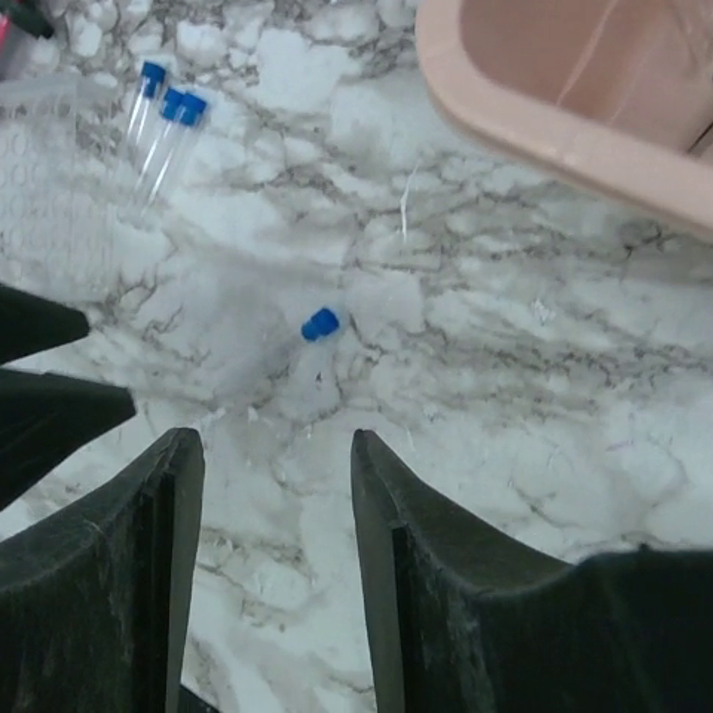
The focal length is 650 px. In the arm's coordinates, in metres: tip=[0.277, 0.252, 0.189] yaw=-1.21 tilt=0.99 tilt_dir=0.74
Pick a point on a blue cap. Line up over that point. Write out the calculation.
Blue cap: pixel (323, 326)
Where the gripper would land: (471, 404)
Error right in the image ~ -0.072 m
Error up in the image ~ 0.040 m
Image right, in the arm's axes = (cos(yaw), sin(yaw)) = (cos(-1.21), sin(-1.21)) = (0.353, -0.936)
Image up, in the arm's axes = (-sin(yaw), cos(yaw)) = (0.936, 0.353)
Move = error right * image right + error up * image up = -0.072 * (0.353, -0.936) + 0.040 * (0.936, 0.353) = (0.012, 0.082) m
Target = tip + move = (0.277, 0.252) + (0.012, 0.082) = (0.289, 0.334) m
Distance to move = sqrt(0.012**2 + 0.082**2) = 0.083 m
Lined up before moving (within 0.02 m)? 0.083 >= 0.02, so no
